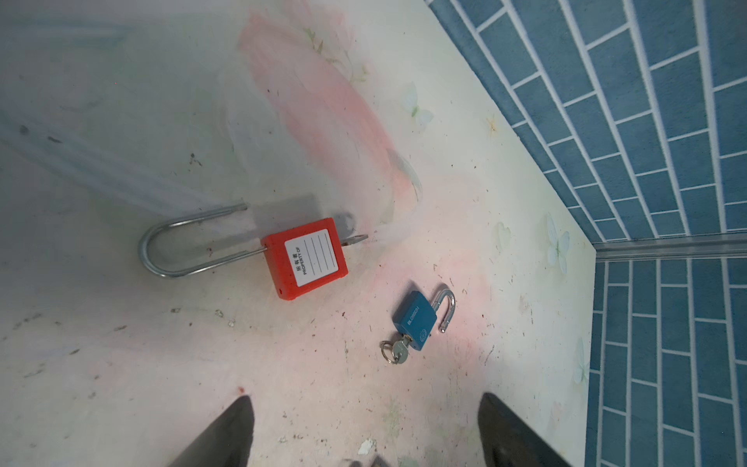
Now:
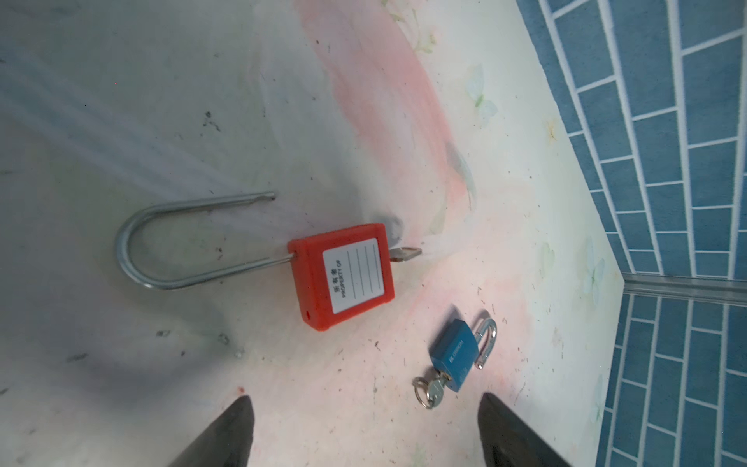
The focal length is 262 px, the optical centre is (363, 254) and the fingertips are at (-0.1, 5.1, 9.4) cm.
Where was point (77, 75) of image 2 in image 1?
[104, 142]
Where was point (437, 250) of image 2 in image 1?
[390, 236]
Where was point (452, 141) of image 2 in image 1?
[393, 147]
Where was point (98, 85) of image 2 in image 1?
[117, 147]
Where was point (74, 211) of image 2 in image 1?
[110, 231]
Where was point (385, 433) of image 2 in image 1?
[360, 386]
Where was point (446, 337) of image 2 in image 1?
[405, 306]
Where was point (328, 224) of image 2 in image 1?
[291, 223]
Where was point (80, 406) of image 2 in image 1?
[125, 361]
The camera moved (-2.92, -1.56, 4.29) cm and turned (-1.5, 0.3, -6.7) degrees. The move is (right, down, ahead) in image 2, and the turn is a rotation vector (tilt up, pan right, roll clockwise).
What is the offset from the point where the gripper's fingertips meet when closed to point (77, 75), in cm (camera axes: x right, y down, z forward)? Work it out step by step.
Match in image 1: (104, 142)
Lens distortion: small
With the camera's turn undone = (104, 142) rotated by (1.5, -0.3, 6.7) degrees = (113, 103)
Disparity in x = 113 - 77 = 36 px
Pixels from centre = 113 - 363 = -250 px
Depth = (focal length × move right - pixels from centre × move ahead) / disparity = (262 × (-2.92) - (-250) × 4.29) / 36 = (-765.04 - (-1072.5)) / 36 = 307.46 / 36 = 8.5 cm
Right of the camera ≈ -9.2 cm
Down from the camera ≈ -5.5 cm
Offset = (right, down, depth) - fingertips = (-9.2, -5.5, 8.5) - (-0.1, 5.1, 9.4) = (-9.1, -10.6, -0.9) cm
Between the fingers? no
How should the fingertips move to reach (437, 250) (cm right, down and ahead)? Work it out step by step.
Match in image 1: (390, 236)
Lens distortion: small
With the camera's turn undone = (390, 236) rotated by (1.5, -0.3, 6.7) degrees = (391, 232)
Disparity in x = 391 - 437 = -46 px
Pixels from centre = 391 - 363 = 28 px
Depth = (focal length × move right - pixels from centre × move ahead) / disparity = (262 × (-2.92) - 28 × 4.29) / (-46) = (-765.04 - 120.12) / (-46) = -885.16 / (-46) = 19.2 cm
Right of the camera = (x - centre x) × depth / focal length = (437 - 363) × 19.2 / 262 = 5.4 cm
Down from the camera = (y - centre y) × depth / focal length = (250 - 254) × 19.2 / 262 = -0.3 cm
Offset = (right, down, depth) - fingertips = (5.4, -0.3, 19.2) - (-0.1, 5.1, 9.4) = (5.5, -5.4, 9.8) cm
Between the fingers? no
